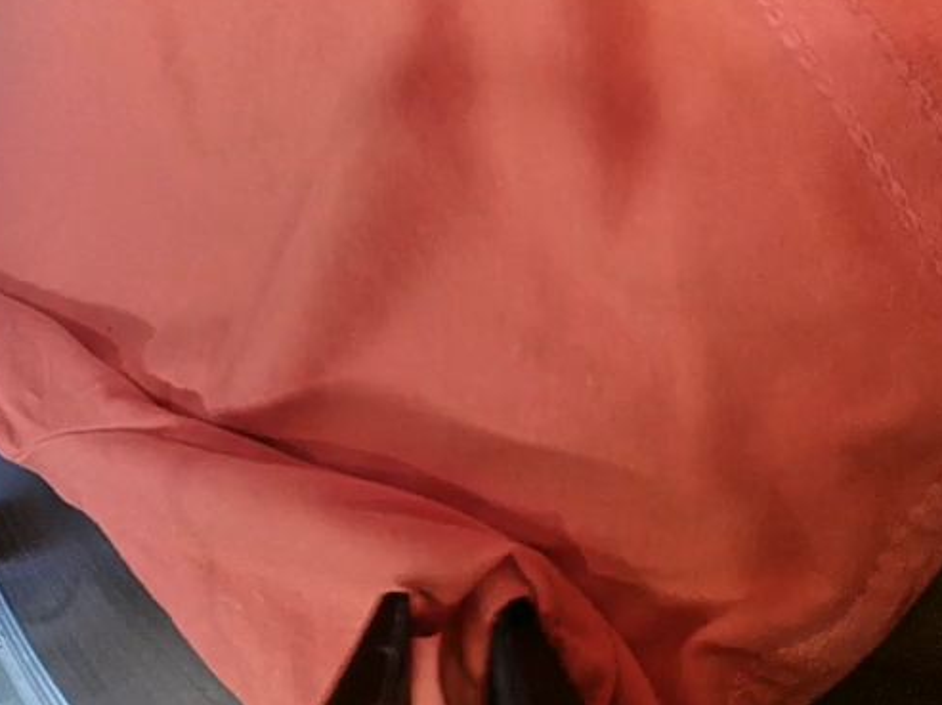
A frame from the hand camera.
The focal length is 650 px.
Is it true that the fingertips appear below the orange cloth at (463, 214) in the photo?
Yes.

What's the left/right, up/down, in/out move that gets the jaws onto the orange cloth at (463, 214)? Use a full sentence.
Getting the fingertips onto the orange cloth at (463, 214) requires moving 0.2 cm to the right, 5.3 cm up and 4.1 cm forward.

